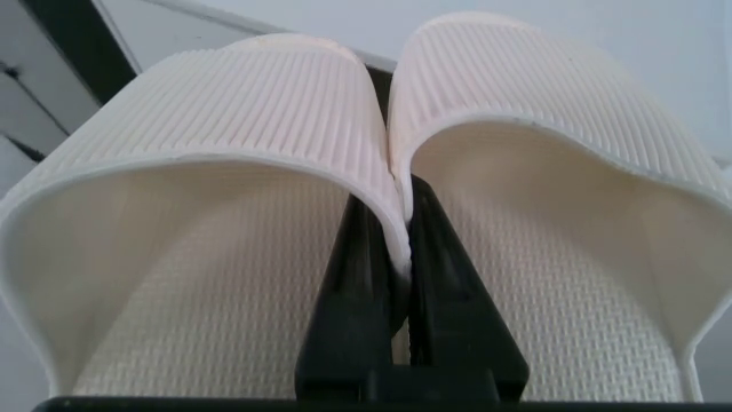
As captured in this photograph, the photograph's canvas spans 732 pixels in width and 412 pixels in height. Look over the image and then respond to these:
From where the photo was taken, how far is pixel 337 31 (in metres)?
0.318

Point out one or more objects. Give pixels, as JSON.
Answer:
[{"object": "white slippers", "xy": [229, 149]}]
